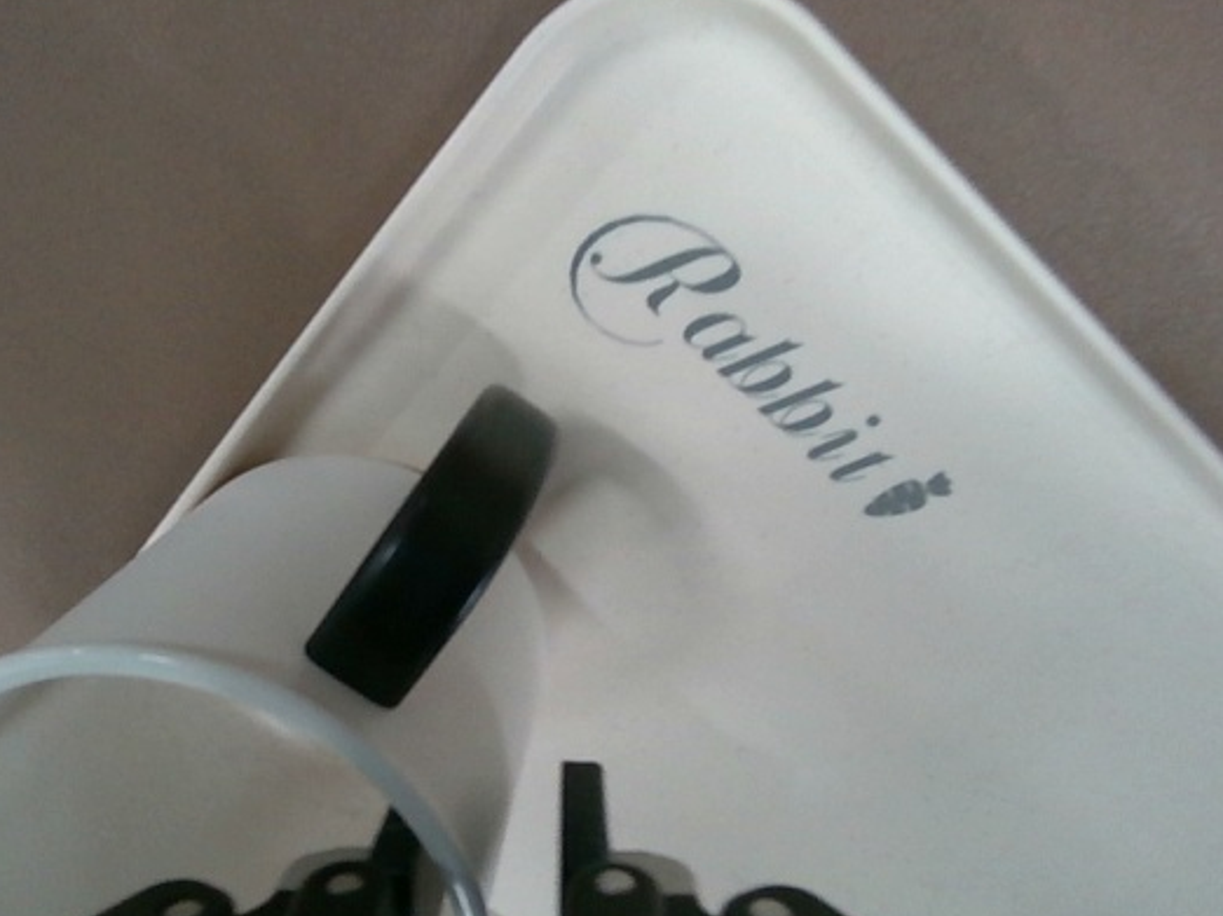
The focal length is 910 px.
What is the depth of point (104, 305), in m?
0.189
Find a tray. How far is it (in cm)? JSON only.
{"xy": [921, 621], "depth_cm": 19.1}
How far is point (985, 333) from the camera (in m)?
0.165
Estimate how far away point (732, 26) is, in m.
0.149
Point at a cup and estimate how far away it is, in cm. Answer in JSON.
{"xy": [167, 739], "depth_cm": 17.7}
